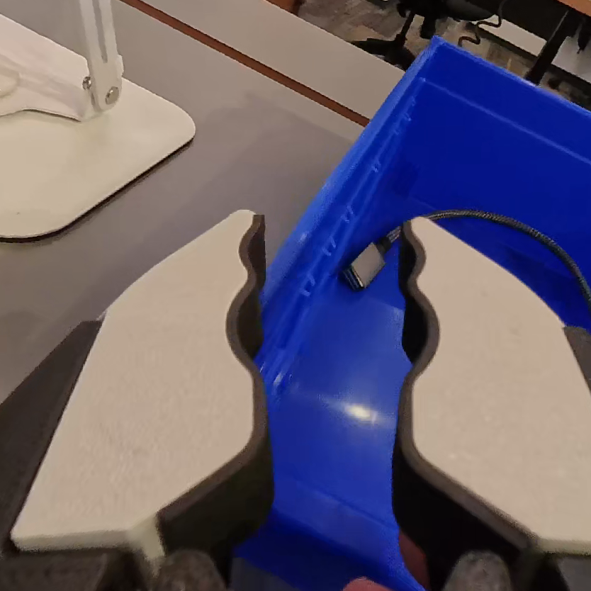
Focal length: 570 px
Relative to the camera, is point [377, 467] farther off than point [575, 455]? yes
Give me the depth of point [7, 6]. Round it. approximately 40 centimetres
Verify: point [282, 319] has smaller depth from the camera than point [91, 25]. yes
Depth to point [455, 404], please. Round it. approximately 8 centimetres
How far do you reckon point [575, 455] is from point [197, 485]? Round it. approximately 5 centimetres
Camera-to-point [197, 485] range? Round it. approximately 7 centimetres
